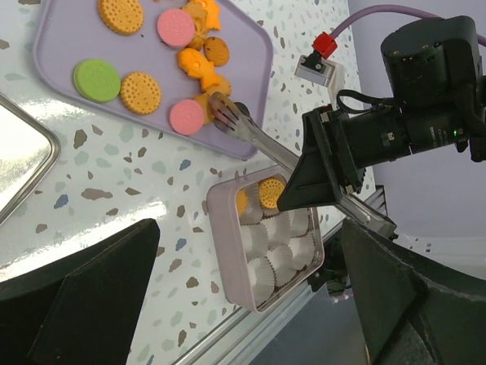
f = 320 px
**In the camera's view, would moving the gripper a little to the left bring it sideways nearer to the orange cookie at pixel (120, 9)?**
Yes

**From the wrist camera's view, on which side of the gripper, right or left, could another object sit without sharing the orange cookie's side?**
Right

